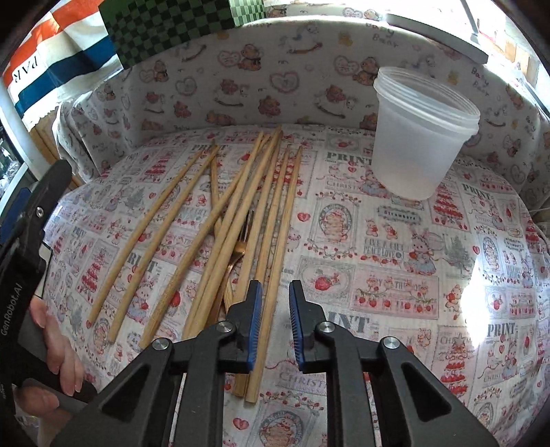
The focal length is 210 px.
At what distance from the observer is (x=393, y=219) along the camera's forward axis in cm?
16.4

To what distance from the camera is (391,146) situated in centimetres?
14.8

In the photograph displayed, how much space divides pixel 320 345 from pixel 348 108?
250 millimetres

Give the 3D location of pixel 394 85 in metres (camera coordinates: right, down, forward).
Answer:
(0.084, -0.104, 0.104)

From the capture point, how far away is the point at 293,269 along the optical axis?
0.152 meters

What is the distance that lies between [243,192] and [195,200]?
0.052m

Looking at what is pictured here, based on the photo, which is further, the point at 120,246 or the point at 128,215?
the point at 128,215

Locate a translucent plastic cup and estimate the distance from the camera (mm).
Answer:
(419, 134), 114 mm

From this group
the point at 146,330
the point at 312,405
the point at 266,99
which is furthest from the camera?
the point at 266,99

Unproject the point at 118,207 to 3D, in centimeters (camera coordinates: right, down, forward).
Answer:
(-20.3, -3.2, 21.8)

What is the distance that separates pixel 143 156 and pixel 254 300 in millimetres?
308

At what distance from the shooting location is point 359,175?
0.194m

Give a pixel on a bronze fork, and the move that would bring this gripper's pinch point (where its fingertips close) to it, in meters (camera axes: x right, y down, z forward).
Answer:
(237, 254), offset (-0.030, -0.020, 0.029)

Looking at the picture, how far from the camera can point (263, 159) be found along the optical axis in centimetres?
21.1

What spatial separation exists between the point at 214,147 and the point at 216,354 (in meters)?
0.242

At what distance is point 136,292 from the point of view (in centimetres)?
15.3

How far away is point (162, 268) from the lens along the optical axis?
164 mm

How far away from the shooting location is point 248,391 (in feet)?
0.335

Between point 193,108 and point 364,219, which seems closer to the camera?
point 364,219
